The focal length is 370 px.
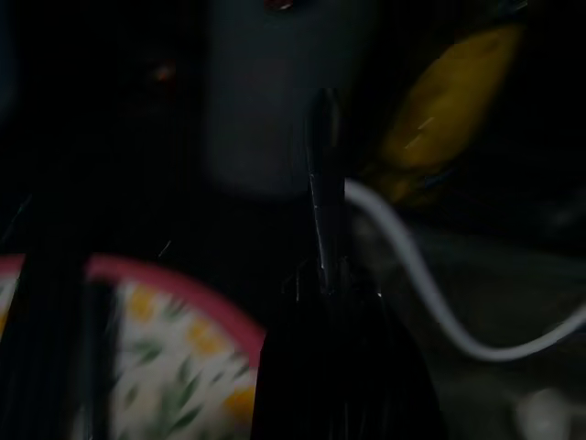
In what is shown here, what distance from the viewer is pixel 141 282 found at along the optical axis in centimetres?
18.3

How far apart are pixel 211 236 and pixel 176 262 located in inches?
1.37

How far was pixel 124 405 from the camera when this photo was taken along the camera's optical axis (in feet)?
0.479

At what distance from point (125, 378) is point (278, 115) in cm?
17.5

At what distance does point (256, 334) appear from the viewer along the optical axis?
0.576 feet

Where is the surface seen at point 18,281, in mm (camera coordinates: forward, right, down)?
(171, -128, 29)

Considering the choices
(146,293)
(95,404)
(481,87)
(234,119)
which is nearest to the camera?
(95,404)

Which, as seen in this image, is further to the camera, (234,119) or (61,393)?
(234,119)

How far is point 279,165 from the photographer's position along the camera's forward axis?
270mm

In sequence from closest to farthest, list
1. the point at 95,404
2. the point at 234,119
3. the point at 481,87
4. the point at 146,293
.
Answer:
the point at 95,404 → the point at 146,293 → the point at 234,119 → the point at 481,87

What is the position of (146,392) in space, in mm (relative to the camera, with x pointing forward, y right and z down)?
(151, -61, 72)

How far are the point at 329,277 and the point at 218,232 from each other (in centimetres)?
16.7

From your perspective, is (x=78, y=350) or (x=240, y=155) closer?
(x=78, y=350)

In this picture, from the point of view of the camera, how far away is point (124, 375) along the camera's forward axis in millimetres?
154

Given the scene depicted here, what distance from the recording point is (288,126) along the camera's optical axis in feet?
0.827

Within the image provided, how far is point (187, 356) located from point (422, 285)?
226 mm

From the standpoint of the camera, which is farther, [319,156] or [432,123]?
[432,123]

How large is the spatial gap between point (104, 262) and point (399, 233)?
0.230m

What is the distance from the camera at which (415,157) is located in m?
0.344

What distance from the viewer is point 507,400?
1.400 ft

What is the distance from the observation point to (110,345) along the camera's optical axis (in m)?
0.161

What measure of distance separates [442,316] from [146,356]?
0.268 meters

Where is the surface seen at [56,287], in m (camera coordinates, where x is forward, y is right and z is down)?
(0.172, -0.111, 0.032)
